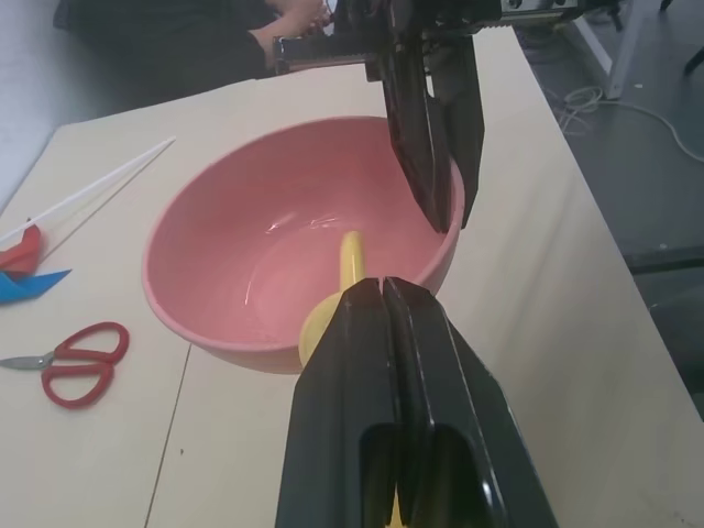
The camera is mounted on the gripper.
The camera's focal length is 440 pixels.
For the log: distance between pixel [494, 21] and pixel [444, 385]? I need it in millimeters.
About 149 millimetres.
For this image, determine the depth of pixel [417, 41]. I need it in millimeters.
About 158 millimetres.
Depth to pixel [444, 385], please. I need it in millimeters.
About 62 millimetres.
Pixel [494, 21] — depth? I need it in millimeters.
About 158 millimetres.
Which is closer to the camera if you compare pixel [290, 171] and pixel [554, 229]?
Pixel [290, 171].
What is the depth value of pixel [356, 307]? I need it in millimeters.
About 76 millimetres.
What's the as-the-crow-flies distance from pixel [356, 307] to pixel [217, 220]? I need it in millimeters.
About 150 millimetres.
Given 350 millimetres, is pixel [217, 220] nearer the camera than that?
Yes.
